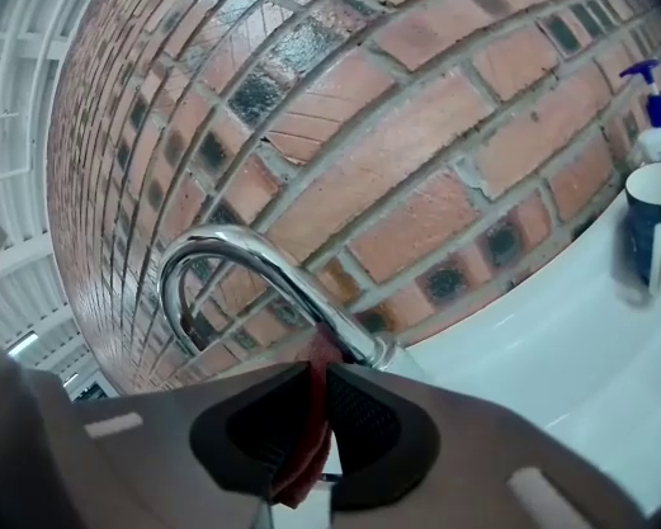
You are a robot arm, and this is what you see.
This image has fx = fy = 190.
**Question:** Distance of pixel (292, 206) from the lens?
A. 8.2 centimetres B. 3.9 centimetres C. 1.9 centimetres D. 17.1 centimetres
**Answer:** D.

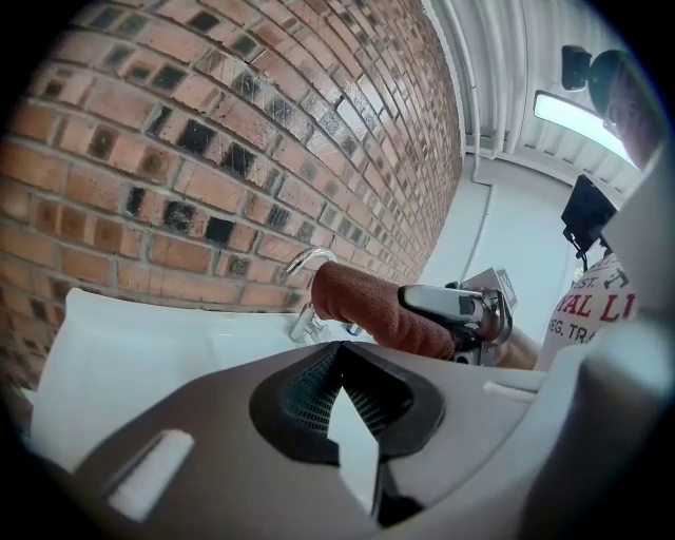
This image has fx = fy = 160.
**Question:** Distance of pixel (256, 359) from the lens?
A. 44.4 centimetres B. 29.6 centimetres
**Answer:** B.

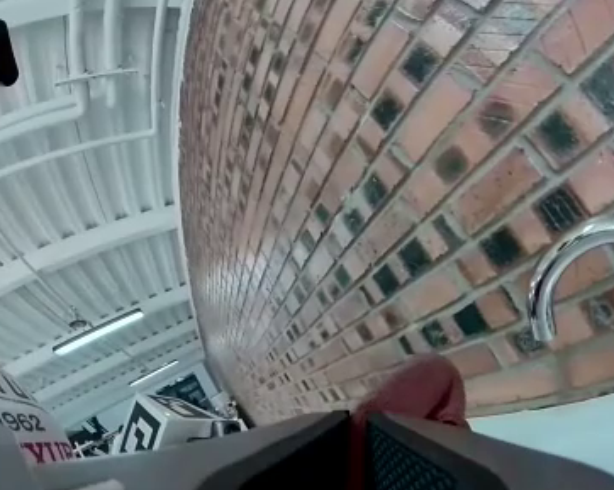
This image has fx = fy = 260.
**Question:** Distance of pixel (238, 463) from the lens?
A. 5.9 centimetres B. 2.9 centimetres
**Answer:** A.

